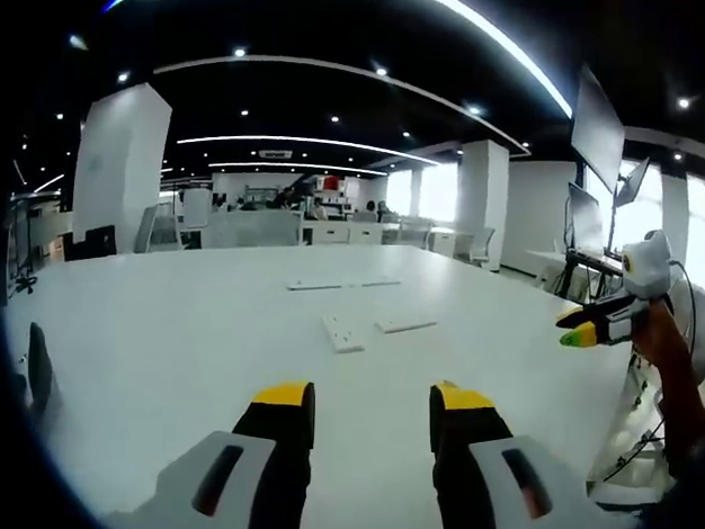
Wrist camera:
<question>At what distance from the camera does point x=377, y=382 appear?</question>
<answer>Point x=377, y=382 sits about 0.249 m away.</answer>
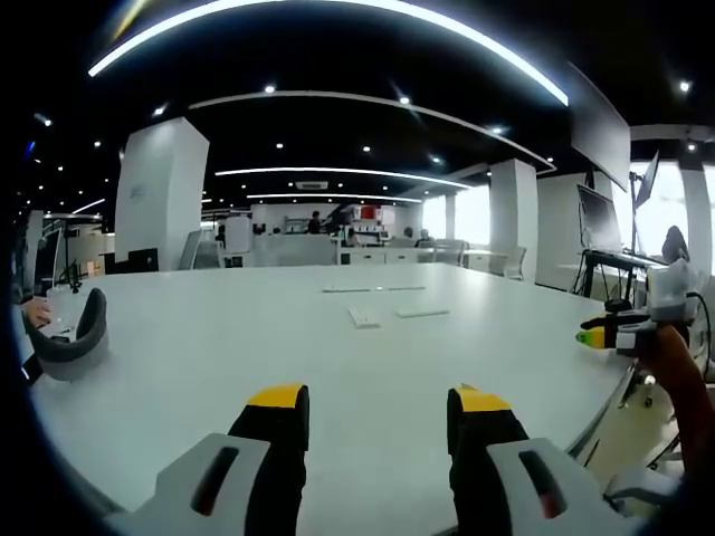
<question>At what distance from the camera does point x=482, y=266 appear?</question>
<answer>Point x=482, y=266 sits about 3.111 m away.</answer>
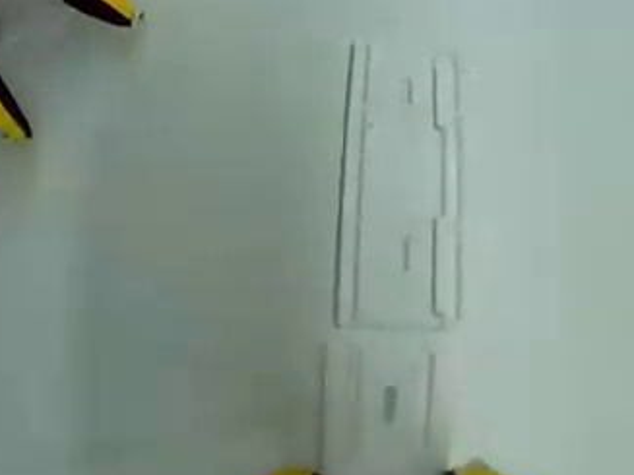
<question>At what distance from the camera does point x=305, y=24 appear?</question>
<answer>Point x=305, y=24 sits about 0.152 m away.</answer>
